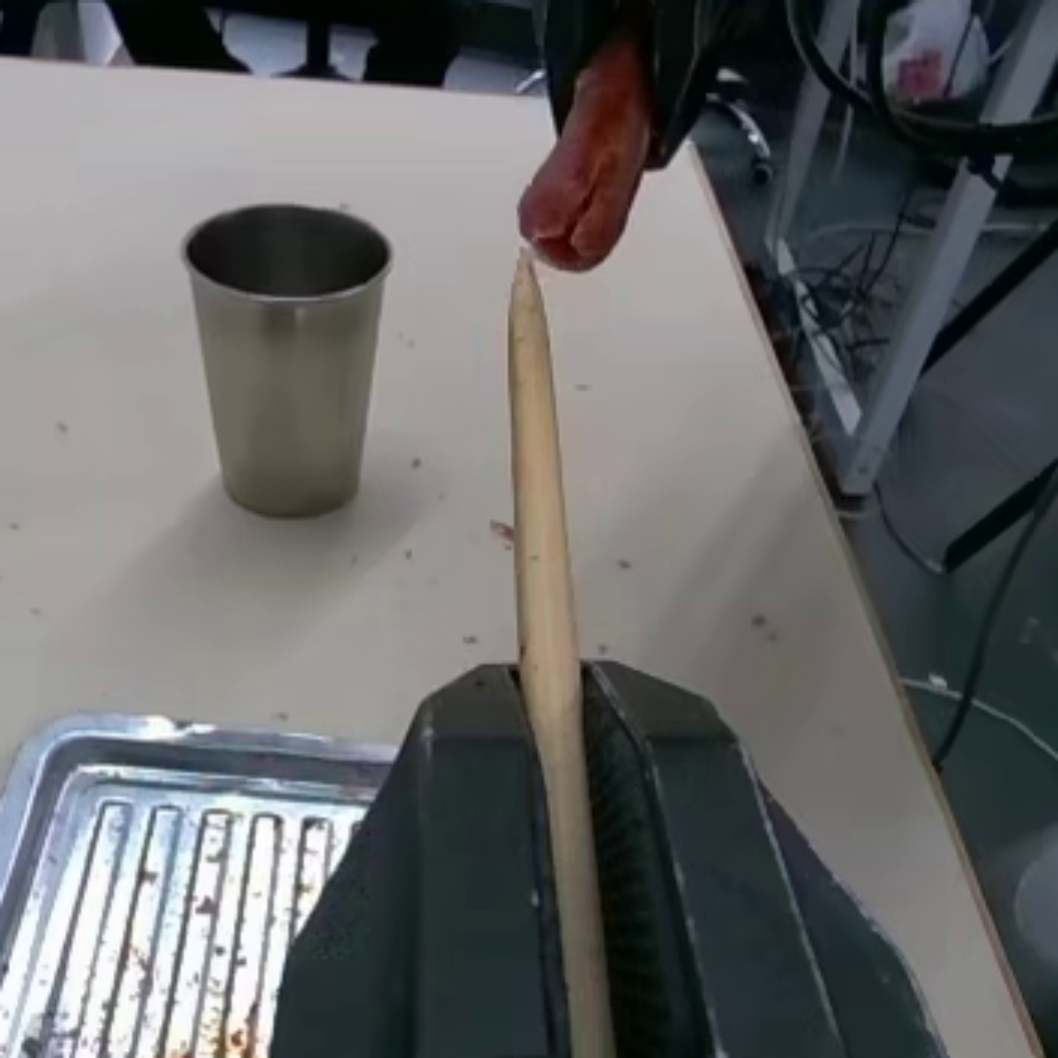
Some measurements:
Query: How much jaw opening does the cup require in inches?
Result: approximately 2.0 in
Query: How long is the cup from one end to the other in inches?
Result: approximately 3.8 in
